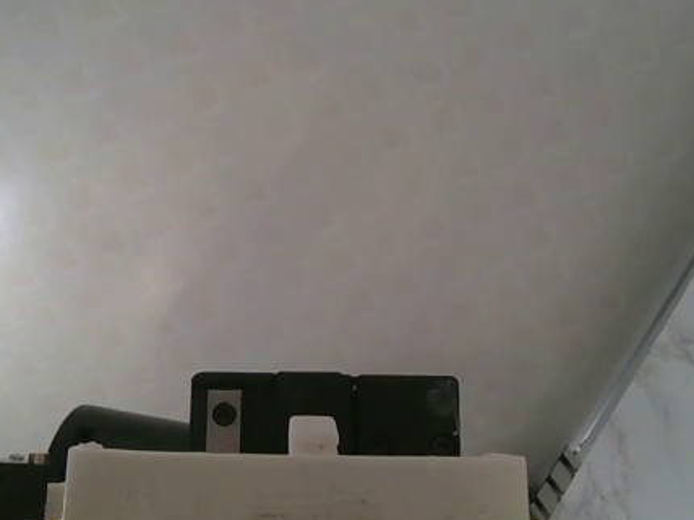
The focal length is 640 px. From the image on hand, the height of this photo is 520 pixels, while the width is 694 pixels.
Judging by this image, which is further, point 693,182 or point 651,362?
point 693,182

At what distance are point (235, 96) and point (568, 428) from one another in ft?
1.691

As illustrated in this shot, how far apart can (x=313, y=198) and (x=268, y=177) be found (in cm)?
4.9

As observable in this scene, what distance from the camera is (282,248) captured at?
2.111 ft

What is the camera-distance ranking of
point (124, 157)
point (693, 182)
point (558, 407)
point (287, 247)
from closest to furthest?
1. point (124, 157)
2. point (287, 247)
3. point (693, 182)
4. point (558, 407)

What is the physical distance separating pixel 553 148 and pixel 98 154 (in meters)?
0.446

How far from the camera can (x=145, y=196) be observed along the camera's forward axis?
609 millimetres

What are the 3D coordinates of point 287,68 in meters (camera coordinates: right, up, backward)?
(-0.056, 0.177, -0.600)

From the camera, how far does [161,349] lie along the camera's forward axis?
2.143 feet

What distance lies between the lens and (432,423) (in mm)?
147

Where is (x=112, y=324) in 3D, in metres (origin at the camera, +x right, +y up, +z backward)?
(-0.242, -0.067, -0.638)

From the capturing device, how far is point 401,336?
689 mm

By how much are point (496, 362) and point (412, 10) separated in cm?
37.4

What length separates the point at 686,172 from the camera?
68.9 cm

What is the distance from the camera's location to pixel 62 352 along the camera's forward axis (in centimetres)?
63.9

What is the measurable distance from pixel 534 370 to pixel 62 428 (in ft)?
1.957

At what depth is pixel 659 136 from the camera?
67.5cm

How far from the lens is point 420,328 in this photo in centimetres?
69.0

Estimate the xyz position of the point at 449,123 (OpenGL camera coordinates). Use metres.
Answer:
(0.099, 0.131, -0.639)

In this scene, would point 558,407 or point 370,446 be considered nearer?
point 370,446

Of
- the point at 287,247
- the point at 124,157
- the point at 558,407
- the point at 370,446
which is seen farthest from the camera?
the point at 558,407

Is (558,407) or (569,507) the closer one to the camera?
(569,507)

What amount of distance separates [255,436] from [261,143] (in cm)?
49.1
